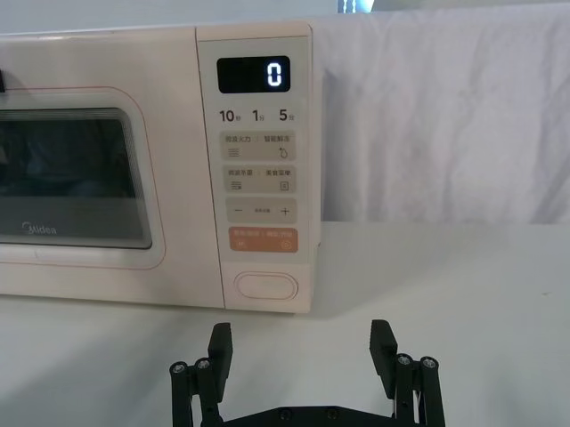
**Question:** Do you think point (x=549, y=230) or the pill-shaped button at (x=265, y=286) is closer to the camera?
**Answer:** the pill-shaped button at (x=265, y=286)

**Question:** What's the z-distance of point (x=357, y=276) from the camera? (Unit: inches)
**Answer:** around 15.9 in

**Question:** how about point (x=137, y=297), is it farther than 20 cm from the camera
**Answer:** yes

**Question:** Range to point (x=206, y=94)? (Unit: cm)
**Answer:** around 25.7 cm

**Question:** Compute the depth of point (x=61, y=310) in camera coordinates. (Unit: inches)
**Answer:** around 13.9 in

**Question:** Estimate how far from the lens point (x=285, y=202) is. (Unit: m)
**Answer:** around 0.282 m

